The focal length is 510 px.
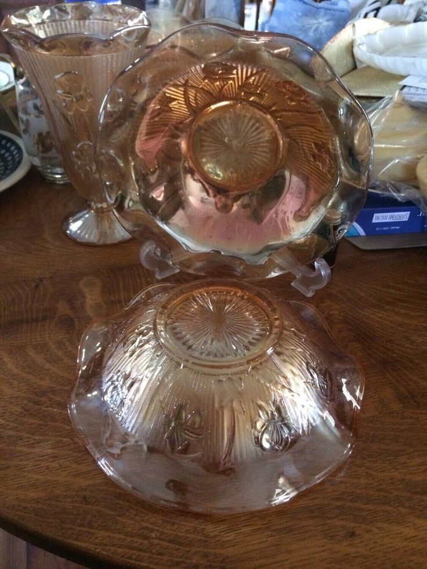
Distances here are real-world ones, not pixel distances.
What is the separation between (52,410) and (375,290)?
31 cm

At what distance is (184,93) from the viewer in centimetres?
37

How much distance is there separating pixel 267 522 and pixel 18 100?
53 cm

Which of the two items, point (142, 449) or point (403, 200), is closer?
point (142, 449)

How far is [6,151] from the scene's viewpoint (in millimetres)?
645

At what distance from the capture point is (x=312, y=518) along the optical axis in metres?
0.30

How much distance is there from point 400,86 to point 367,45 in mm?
133

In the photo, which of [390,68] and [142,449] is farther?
[390,68]

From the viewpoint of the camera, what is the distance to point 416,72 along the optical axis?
0.60 m

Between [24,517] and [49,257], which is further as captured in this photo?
[49,257]

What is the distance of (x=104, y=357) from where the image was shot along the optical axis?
0.40m

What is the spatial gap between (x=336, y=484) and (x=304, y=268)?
0.17 m

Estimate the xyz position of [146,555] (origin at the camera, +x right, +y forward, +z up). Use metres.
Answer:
(-0.04, 0.28, -0.15)

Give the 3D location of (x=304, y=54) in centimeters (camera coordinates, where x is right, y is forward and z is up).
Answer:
(6, 34, 15)

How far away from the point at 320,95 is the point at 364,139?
44mm

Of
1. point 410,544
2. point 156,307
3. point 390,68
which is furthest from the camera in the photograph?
point 390,68

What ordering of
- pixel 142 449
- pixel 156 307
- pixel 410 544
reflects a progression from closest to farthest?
pixel 410 544 → pixel 142 449 → pixel 156 307

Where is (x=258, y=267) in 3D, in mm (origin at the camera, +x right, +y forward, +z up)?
(34, 389, 13)

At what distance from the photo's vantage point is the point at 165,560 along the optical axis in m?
0.28

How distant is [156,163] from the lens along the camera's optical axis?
38 cm

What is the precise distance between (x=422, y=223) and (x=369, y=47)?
11.4 inches

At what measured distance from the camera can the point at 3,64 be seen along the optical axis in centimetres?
76

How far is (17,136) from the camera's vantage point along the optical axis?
689mm
